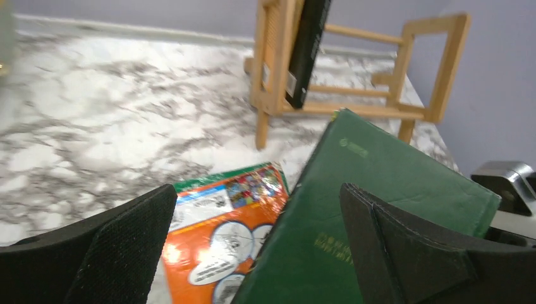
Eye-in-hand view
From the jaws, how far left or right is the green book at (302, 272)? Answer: About 3.1 centimeters to the right, I think.
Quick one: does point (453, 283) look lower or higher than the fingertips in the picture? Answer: In the picture, point (453, 283) appears lower than the fingertips.
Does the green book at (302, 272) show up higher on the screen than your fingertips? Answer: No.
